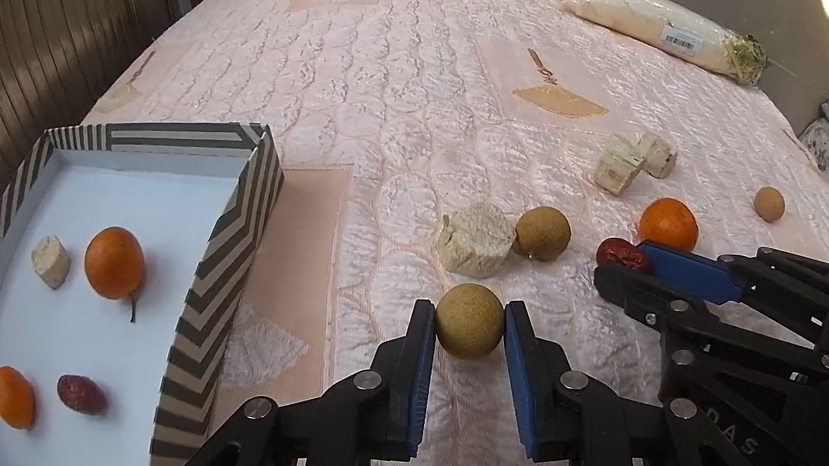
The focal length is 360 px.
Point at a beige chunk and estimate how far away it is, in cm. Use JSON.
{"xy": [477, 236], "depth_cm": 14.7}
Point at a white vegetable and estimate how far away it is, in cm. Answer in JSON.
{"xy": [667, 26], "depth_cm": 34.5}
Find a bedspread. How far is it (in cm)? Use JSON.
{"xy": [388, 76], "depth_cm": 23.9}
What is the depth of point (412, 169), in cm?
18.8
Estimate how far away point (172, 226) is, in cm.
13.8
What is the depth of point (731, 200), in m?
0.226
